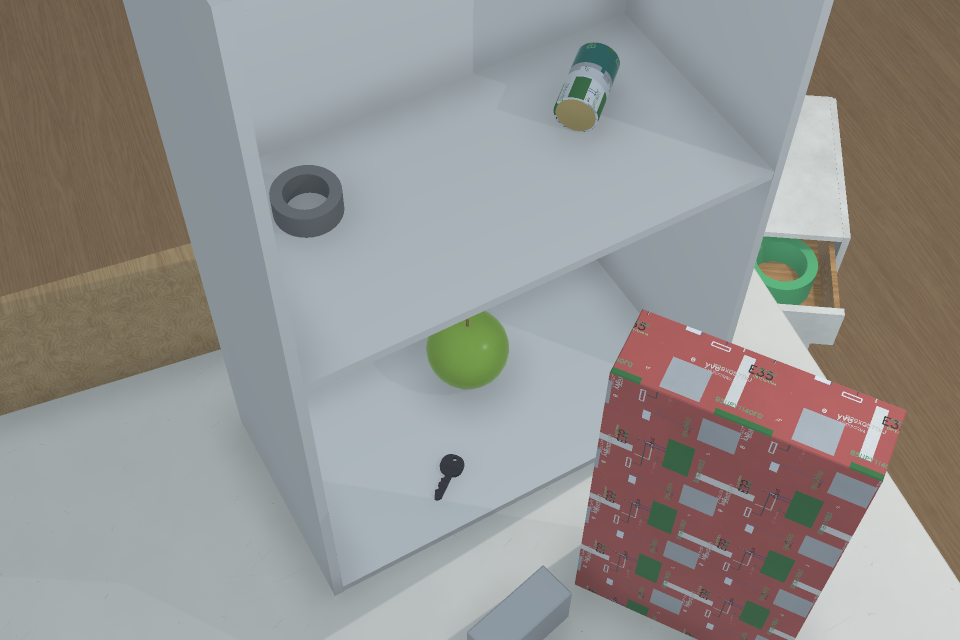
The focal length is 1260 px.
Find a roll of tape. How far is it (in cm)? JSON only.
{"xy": [303, 184], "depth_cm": 86.7}
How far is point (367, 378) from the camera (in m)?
1.146
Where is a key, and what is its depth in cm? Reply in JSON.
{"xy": [448, 473], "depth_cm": 108.5}
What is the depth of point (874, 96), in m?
2.677
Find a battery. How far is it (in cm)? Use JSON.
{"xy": [587, 87], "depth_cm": 89.1}
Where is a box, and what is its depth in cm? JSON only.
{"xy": [726, 484], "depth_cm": 81.7}
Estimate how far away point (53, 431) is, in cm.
112.0
